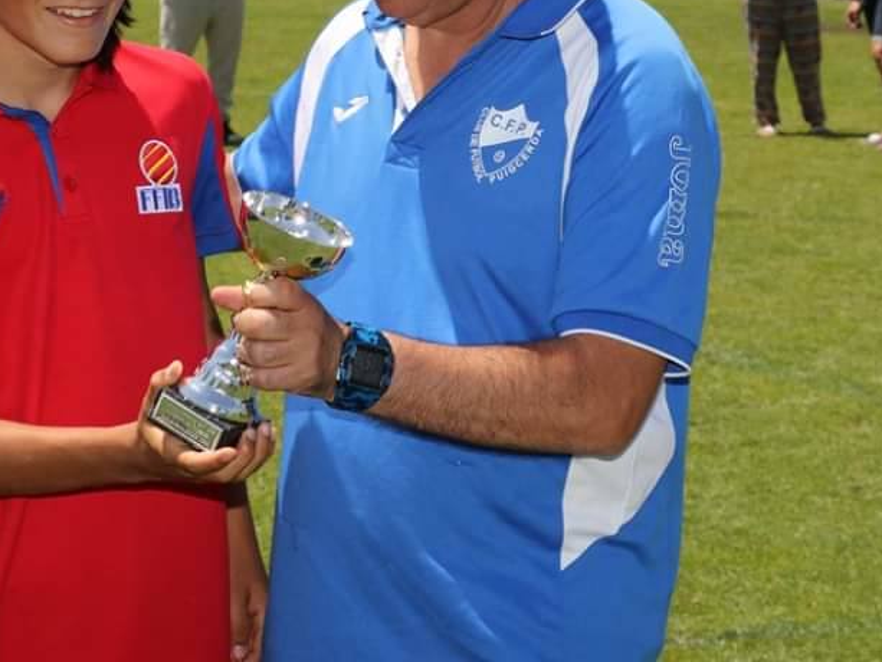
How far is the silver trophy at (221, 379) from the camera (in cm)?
266.6
